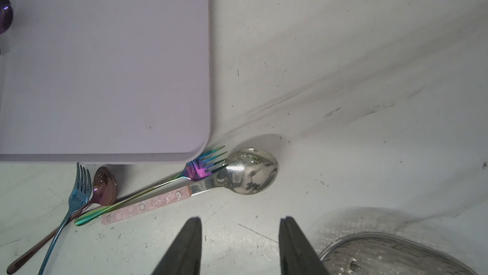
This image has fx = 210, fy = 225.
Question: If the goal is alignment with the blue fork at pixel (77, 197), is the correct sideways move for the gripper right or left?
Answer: left

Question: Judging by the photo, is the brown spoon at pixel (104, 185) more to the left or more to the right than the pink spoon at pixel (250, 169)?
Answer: left

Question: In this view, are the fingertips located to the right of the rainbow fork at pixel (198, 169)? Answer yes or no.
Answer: yes

